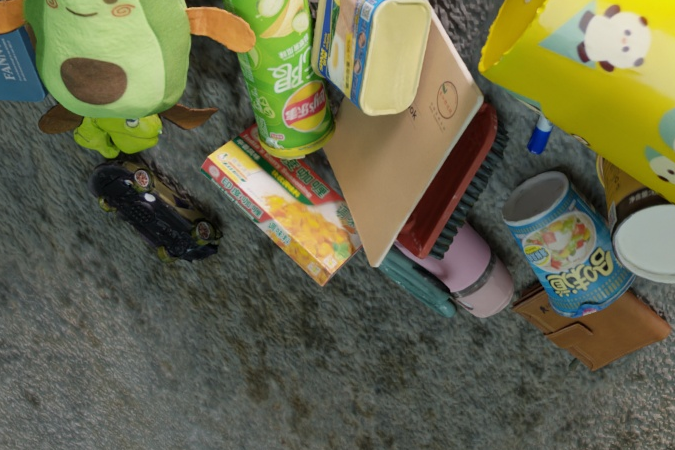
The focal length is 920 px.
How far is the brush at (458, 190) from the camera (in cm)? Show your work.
Edges: (499, 119), (414, 255)
Real size across the view ≈ 14.0 cm
Size in pixels = √((499 - 414)² + (255 - 119)²) = 160 px
Depth = focal length · real size / size in pixels = 920 · 14.0 / 160 = 80.5 cm
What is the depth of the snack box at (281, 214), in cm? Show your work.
Edges: (225, 143), (349, 260)
Real size across the view ≈ 15.7 cm
Size in pixels = √((349 - 225)² + (260 - 143)²) = 170 px
Depth = focal length · real size / size in pixels = 920 · 15.7 / 170 = 85.0 cm
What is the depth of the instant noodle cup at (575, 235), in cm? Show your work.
Edges: (531, 177), (603, 309)
Real size across the view ≈ 14.0 cm
Size in pixels = √((603 - 531)² + (309 - 177)²) = 150 px
Depth = focal length · real size / size in pixels = 920 · 14.0 / 150 = 85.9 cm
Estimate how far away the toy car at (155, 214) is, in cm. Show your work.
Edges: (101, 164), (210, 256)
Real size across the view ≈ 14.9 cm
Size in pixels = √((210 - 101)² + (256 - 164)²) = 143 px
Depth = focal length · real size / size in pixels = 920 · 14.9 / 143 = 95.9 cm
